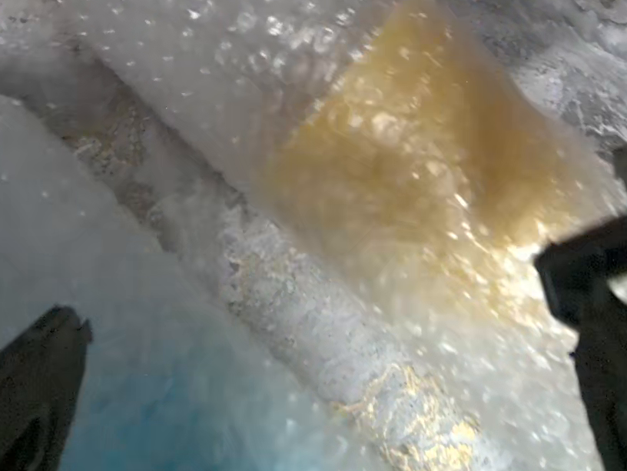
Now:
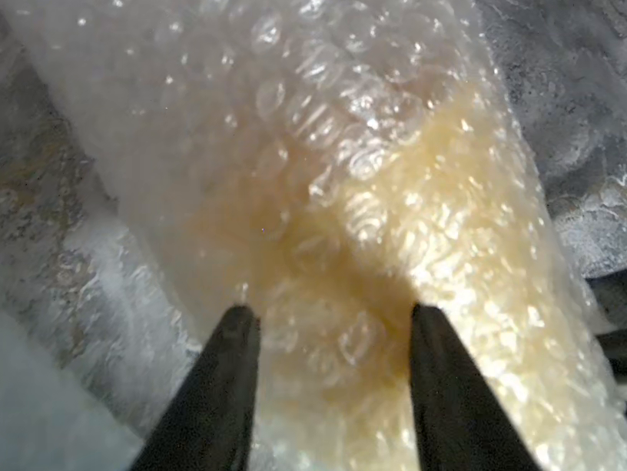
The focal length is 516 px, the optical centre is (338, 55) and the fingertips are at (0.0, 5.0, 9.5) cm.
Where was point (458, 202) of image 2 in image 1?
[416, 93]
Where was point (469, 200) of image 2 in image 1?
[425, 91]
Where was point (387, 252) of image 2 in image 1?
[372, 138]
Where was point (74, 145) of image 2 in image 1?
[138, 104]
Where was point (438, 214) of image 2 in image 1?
[402, 104]
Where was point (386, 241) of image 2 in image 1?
[368, 130]
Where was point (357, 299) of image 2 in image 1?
[361, 176]
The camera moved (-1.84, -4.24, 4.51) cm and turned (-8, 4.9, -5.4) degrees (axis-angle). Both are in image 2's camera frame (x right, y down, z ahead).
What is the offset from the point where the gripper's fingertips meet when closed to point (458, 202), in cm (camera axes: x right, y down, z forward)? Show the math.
Match in image 1: (416, 93)
Lens distortion: small
Without the rotation = (416, 93) rotated by (8, -4.9, 5.4) degrees = (371, 26)
Parallax in y = 26 - 202 = -176 px
Pixels from centre = 26 - 55 = -29 px
Depth = (focal length * move down - pixels from centre * move ahead) / parallax = (516 * (-4.24) - (-29) * 4.51) / (-176) = (-2187.84 - (-130.79)) / (-176) = -2057.05 / (-176) = 11.7 cm
Right of the camera ~ 2.7 cm
Down from the camera ~ 3.1 cm
Offset = (right, down, depth) - fingertips = (2.7, 3.1, 11.7) - (0.0, 5.0, 9.5) = (2.7, -1.9, 2.2) cm
Between the fingers? no
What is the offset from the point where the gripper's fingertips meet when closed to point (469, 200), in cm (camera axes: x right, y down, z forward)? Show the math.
Match in image 1: (425, 91)
Lens distortion: small
Without the rotation = (425, 91) rotated by (8, -4.9, 5.4) degrees = (380, 25)
Parallax in y = 25 - 200 = -175 px
Pixels from centre = 25 - 55 = -30 px
Depth = (focal length * move down - pixels from centre * move ahead) / parallax = (516 * (-4.24) - (-30) * 4.51) / (-175) = (-2187.84 - (-135.3)) / (-175) = -2052.54 / (-175) = 11.7 cm
Right of the camera ~ 3.0 cm
Down from the camera ~ 3.1 cm
Offset = (right, down, depth) - fingertips = (3.0, 3.1, 11.7) - (0.0, 5.0, 9.5) = (3.0, -1.9, 2.2) cm
Between the fingers? no
